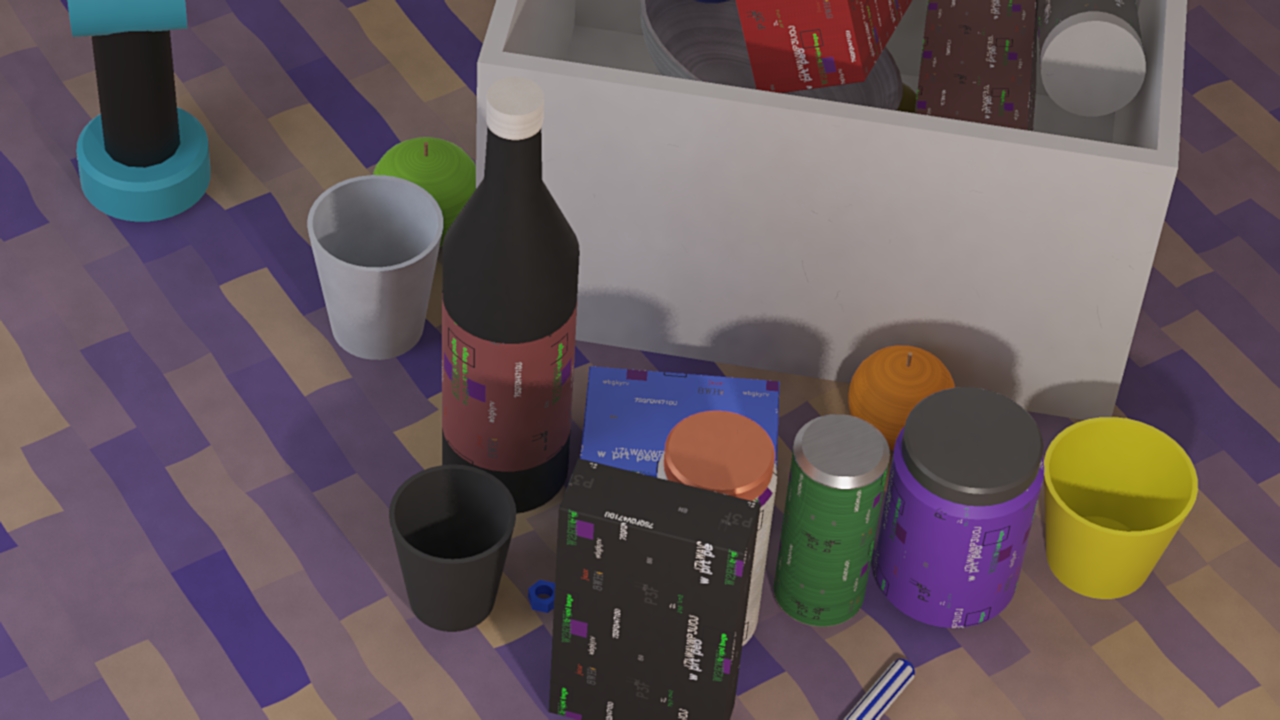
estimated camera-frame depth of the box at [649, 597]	150 cm.
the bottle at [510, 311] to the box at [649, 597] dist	18 cm.
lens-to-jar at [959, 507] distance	158 cm.
